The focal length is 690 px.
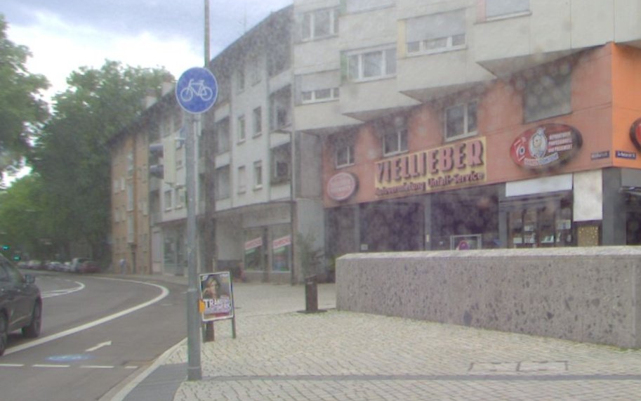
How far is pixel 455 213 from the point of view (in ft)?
111

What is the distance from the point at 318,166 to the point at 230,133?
12.7 m

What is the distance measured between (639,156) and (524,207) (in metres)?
3.80

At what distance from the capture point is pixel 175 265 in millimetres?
53695

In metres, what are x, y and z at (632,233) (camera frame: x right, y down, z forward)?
(10.33, 1.00, 21.66)

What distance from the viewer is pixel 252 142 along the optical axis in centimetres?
4002

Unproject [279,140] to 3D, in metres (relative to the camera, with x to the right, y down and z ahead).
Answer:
(-1.98, -2.91, 36.55)

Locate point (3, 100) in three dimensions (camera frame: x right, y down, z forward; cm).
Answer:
(-2940, -885, 7145)

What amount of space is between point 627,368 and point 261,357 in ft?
18.0

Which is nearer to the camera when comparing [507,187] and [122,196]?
[507,187]

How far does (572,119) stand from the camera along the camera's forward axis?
783 inches

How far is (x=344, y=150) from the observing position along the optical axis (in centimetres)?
3390

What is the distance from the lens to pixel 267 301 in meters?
24.5

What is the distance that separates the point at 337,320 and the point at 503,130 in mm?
10547

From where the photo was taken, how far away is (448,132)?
87.0 feet

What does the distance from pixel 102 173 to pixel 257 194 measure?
50.0 metres

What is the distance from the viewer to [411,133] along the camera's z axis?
27.7m

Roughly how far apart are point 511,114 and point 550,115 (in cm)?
168

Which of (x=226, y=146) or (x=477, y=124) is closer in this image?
(x=477, y=124)

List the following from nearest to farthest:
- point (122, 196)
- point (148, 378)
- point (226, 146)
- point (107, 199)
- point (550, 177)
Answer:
point (148, 378) < point (550, 177) < point (226, 146) < point (122, 196) < point (107, 199)

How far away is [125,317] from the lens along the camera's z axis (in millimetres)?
19629

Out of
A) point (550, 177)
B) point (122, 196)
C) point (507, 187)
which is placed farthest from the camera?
point (122, 196)

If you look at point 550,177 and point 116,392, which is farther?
point 550,177
